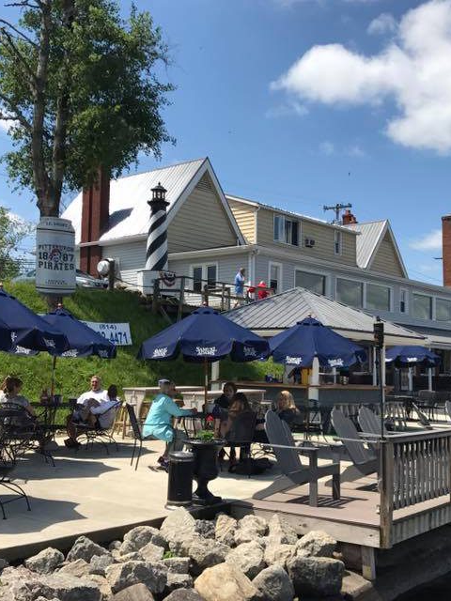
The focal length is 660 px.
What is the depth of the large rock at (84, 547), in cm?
619.9
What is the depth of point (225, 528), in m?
7.449
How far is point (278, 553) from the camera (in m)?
6.809
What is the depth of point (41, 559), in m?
5.867
